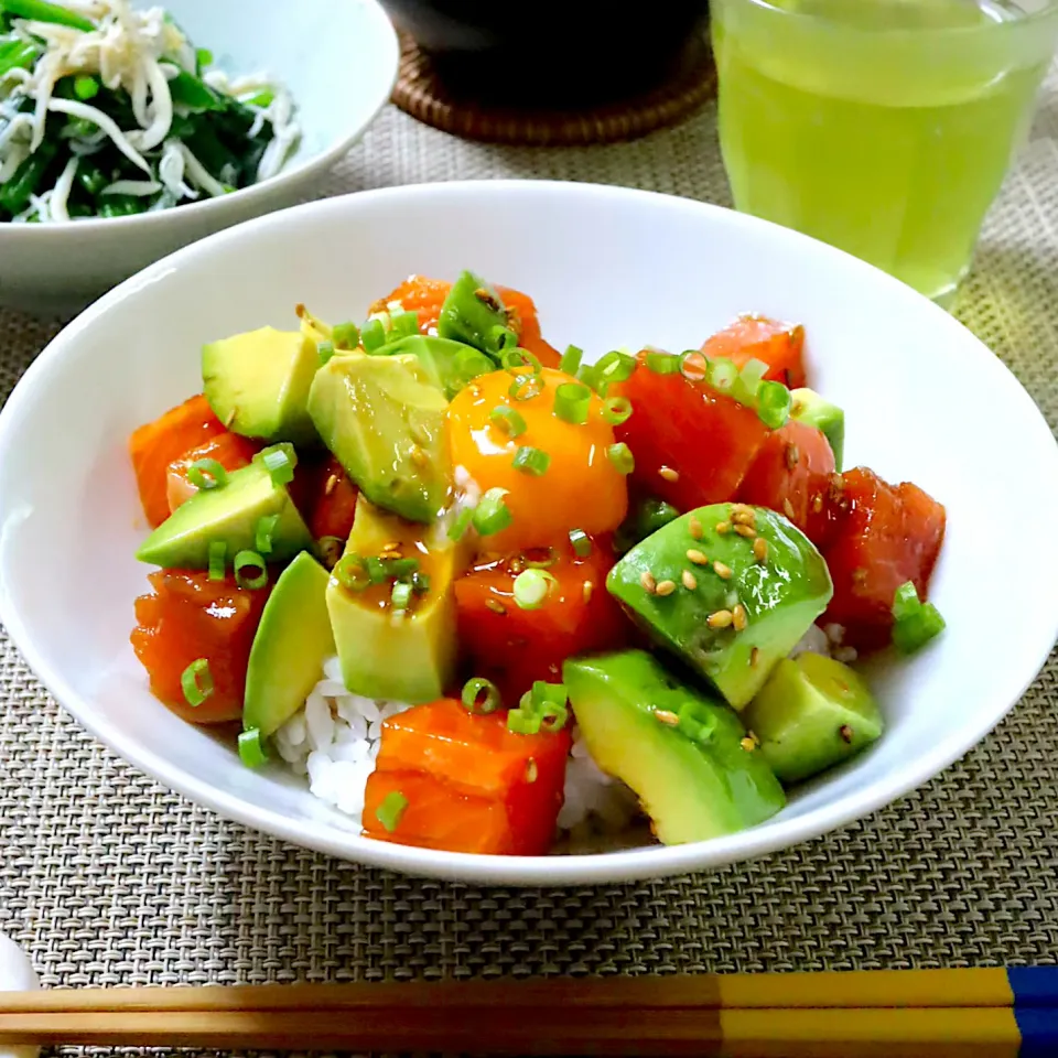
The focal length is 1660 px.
How about the egg yolk at pixel column 563, row 476, does it exceed 6 cm across? Write 1 for yes and 0 for no.
0
Could you work out the distance between the green avocado slice at pixel column 725, row 592 and the egg yolk at pixel column 563, row 476? Measure in centimeters. No need to be exact.
~4 cm
Say how far the chopped green onion at pixel column 914, row 619 is from the avocado cube at pixel column 670, row 747. Measure in centimeters. No need to be exact.
~6 cm
Guess the length of the avocado cube at pixel column 670, row 747. Measure in centimeters. No need to be exact.
~4 cm
Check whether the width of the green avocado slice at pixel column 725, row 592 is under 9 cm. Write 1 for yes and 0 for no.
1
To grasp the chopped green onion at pixel column 914, row 619, what opening width is needed? Measure in centimeters. No need to be exact.
~1 cm
I want to know how far the avocado cube at pixel column 670, row 747 is from the camera. Measure in centimeters. No need to be exact.
~29 cm
